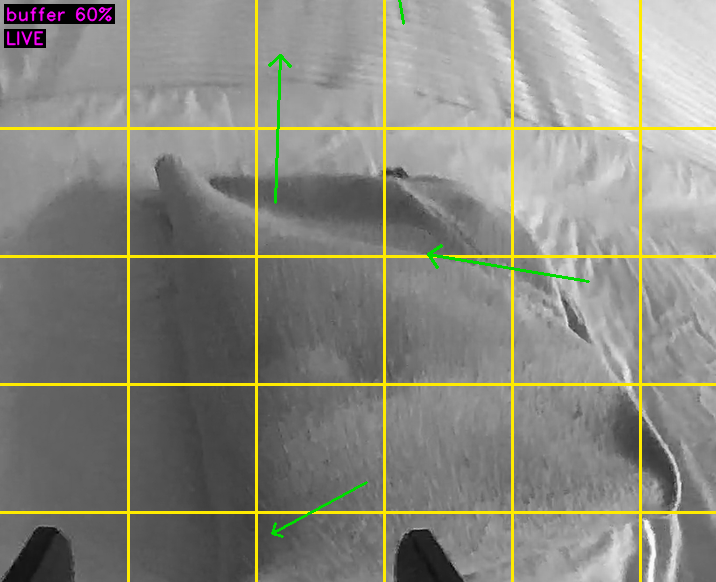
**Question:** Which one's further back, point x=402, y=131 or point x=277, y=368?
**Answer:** Point x=402, y=131

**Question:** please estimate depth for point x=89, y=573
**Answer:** 20cm

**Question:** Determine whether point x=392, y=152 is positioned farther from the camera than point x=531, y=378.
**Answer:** Yes

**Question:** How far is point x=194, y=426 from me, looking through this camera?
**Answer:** 28cm

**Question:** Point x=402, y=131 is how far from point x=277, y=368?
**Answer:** 36cm

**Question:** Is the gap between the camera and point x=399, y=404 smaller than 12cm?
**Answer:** No

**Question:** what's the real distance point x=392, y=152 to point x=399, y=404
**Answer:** 33cm

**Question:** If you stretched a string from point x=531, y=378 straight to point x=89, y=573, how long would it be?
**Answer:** 24cm

